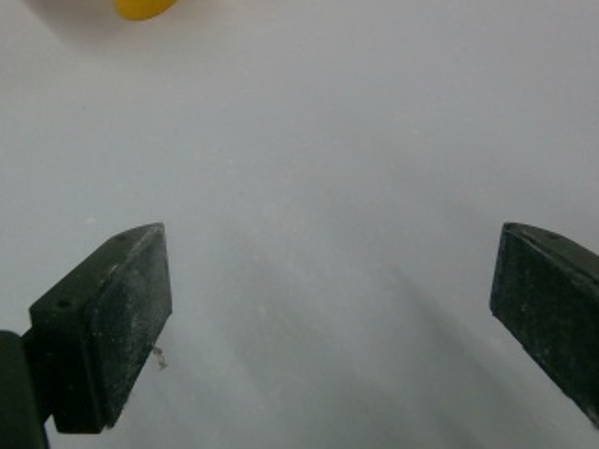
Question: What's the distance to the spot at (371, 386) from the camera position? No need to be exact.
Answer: 11 cm.

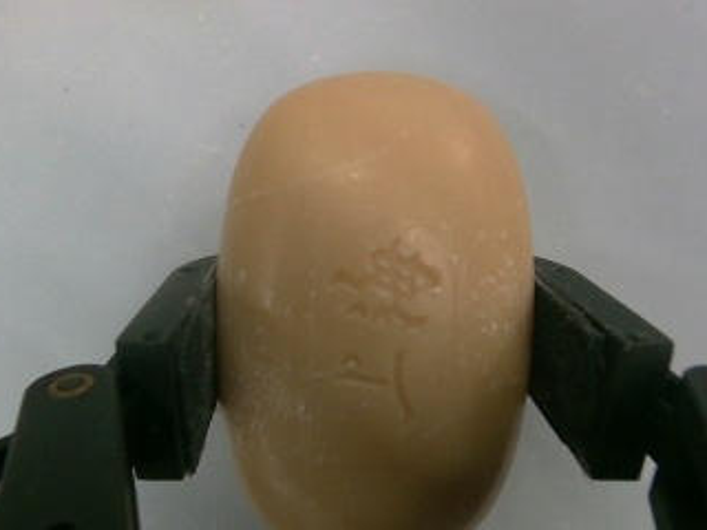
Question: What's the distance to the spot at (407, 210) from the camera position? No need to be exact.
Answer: 7 cm.

